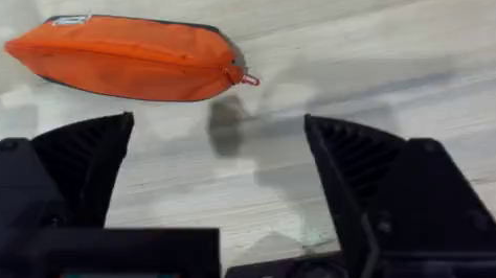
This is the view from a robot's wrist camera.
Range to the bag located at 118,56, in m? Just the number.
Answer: 0.354
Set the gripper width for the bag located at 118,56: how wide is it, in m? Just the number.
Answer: 0.083
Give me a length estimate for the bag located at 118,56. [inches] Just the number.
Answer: 9.4
